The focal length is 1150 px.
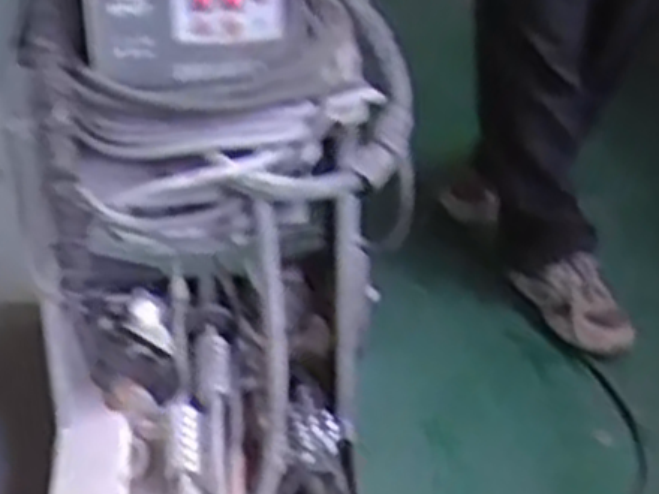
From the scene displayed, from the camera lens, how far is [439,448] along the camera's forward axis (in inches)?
68.58

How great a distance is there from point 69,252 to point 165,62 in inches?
9.08

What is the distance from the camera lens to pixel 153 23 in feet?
3.929

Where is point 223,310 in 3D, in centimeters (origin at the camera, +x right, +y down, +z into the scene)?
(-16.5, 9.9, 179.1)

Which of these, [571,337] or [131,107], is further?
[571,337]

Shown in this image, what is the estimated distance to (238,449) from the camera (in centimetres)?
164.2

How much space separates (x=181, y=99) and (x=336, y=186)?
18.6cm

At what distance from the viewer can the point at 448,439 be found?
69.05 inches

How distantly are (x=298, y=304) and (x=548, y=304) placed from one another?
423mm

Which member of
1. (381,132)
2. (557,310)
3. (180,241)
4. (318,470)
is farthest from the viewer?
(557,310)

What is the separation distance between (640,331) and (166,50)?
0.986 m

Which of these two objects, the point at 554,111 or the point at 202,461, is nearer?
the point at 202,461

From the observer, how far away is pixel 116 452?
61.91 inches

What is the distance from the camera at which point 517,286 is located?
1.939 metres

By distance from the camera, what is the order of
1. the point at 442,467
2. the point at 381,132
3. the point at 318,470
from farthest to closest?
the point at 442,467 > the point at 318,470 > the point at 381,132

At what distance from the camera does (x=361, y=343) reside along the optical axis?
67.32 inches

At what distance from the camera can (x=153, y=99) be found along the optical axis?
119.7cm

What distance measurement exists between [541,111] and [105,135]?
0.835 m

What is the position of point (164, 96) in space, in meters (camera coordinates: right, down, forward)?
(-0.174, -0.159, 1.201)

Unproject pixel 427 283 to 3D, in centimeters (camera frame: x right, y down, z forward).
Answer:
(16.0, 6.0, 189.9)

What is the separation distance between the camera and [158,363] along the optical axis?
1.179m

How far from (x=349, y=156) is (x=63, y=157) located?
39.5 cm

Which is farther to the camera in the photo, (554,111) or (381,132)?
(554,111)
